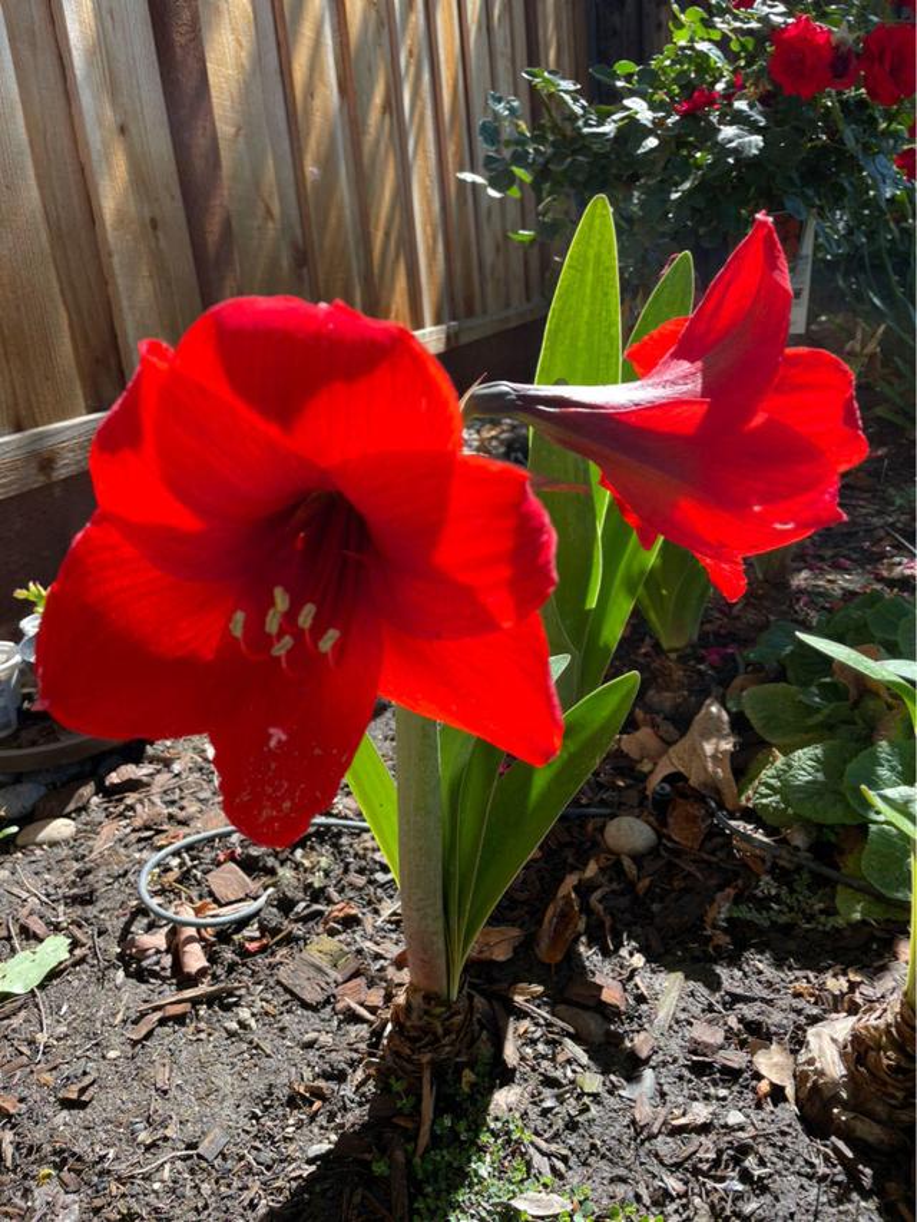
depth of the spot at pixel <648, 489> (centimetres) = 39.5
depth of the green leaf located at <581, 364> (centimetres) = 57.9
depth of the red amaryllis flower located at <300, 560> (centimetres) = 39.3
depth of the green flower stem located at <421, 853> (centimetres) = 50.5
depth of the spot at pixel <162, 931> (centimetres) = 68.3
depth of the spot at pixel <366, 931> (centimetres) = 67.0
